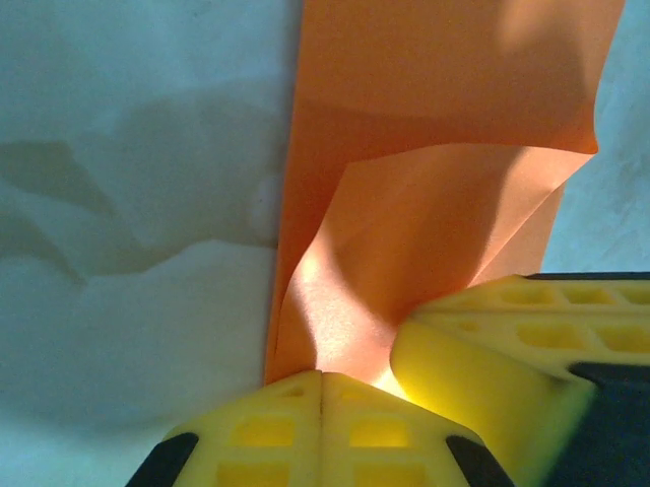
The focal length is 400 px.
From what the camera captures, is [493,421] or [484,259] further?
[484,259]

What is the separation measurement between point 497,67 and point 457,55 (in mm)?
13

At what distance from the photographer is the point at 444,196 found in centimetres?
9.0

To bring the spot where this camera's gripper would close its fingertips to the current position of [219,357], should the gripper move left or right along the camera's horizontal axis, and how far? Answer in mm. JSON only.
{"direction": "left", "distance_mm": 20}

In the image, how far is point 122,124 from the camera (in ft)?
0.179

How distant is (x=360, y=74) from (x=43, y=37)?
47 mm

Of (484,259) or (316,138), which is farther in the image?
(484,259)

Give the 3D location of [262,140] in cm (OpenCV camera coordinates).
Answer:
(-0.9, -1.8, 6.6)

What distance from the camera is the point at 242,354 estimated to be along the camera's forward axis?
7.9cm

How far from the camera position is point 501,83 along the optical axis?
0.296 ft

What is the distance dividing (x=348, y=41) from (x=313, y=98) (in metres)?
0.011

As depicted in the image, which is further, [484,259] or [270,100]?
[484,259]

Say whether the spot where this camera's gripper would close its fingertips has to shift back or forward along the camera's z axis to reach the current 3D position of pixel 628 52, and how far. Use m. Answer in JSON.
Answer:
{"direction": "forward", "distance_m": 0.020}

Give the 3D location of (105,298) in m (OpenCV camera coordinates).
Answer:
(-0.033, 0.008, 0.061)

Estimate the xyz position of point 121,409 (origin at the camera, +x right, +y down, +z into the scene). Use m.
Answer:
(-0.035, 0.029, 0.069)

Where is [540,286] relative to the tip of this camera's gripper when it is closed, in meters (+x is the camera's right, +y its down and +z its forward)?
(0.052, -0.025, 0.001)

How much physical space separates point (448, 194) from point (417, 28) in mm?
35

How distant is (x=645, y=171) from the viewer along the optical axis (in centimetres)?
14.9

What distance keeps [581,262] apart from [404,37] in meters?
0.120

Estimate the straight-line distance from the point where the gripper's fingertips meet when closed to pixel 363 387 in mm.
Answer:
16

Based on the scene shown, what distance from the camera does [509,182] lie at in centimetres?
9.9

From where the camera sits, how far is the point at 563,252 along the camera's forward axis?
0.449ft

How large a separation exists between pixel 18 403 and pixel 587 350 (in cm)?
9.2

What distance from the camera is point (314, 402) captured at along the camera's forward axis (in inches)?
2.91

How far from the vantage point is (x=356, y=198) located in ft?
0.257
